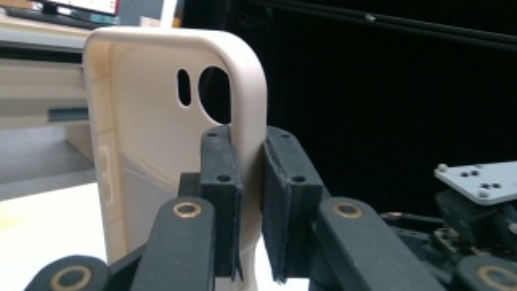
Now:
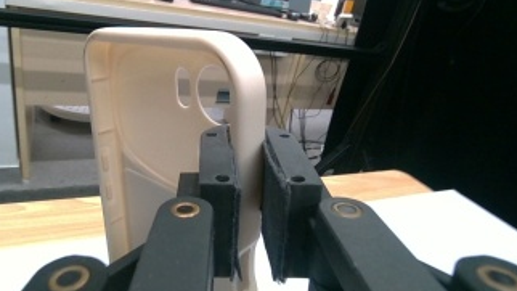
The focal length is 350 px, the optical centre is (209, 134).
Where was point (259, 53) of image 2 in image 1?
hidden
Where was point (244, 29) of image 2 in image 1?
[70, 44]
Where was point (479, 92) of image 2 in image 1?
[277, 93]
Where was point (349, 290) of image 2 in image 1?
on the gripper
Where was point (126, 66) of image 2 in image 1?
moved
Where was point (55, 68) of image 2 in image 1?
out of view
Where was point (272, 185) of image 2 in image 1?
on the gripper
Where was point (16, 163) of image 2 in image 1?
out of view
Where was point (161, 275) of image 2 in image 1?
on the gripper
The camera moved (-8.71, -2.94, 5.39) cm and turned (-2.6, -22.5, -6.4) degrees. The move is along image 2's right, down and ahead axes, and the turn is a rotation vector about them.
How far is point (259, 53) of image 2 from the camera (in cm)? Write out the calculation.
Same point in image 1: hidden, so can't triangulate
Depth ≈ 154.4 cm
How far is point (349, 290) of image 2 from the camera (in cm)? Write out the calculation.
Same point in image 1: it moves with the camera, so can't triangulate
Depth ≈ 5.7 cm
